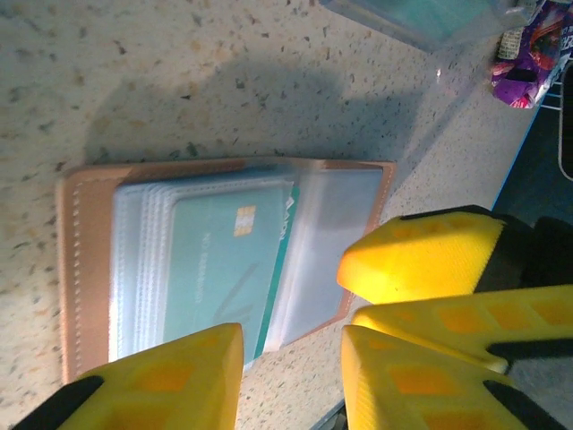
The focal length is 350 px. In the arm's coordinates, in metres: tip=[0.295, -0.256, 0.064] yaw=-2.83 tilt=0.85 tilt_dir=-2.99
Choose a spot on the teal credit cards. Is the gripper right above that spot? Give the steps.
Teal credit cards: pixel (215, 269)
Where the gripper would land: (204, 274)
Offset right in the picture ≈ 0.004 m
Offset up in the picture ≈ 0.000 m
Picture right, in the arm's axes = (cos(yaw), sin(yaw)) = (cos(-2.83), sin(-2.83)) = (-0.952, -0.307)
Picture up, in the arm's axes = (-sin(yaw), cos(yaw)) = (0.307, -0.952)
Move = offset right × picture right + offset up × picture up = 0.004 × (-0.952, -0.307) + 0.000 × (0.307, -0.952) = (-0.004, -0.001) m
Goal = tip + move = (0.295, -0.256) + (-0.004, -0.001) = (0.291, -0.257) m
Distance to move = √((-0.004)² + (-0.001)²) = 0.004 m
Lined up (within 0.02 m)? 0.004 < 0.02, so yes
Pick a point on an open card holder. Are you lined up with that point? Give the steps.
Open card holder: pixel (76, 269)
Where the gripper would land: (204, 274)
Offset right in the picture ≈ -0.032 m
Offset up in the picture ≈ 0.019 m
Picture right, in the arm's axes = (cos(yaw), sin(yaw)) = (cos(-2.83), sin(-2.83)) = (-0.952, -0.307)
Picture up, in the arm's axes = (-sin(yaw), cos(yaw)) = (0.307, -0.952)
Move = offset right × picture right + offset up × picture up = -0.032 × (-0.952, -0.307) + 0.019 × (0.307, -0.952) = (0.036, -0.008) m
Goal = tip + move = (0.295, -0.256) + (0.036, -0.008) = (0.331, -0.264) m
Distance to move = √(0.036² + (-0.008)²) = 0.037 m
Lined up (within 0.02 m)? 0.037 ≥ 0.02, so no
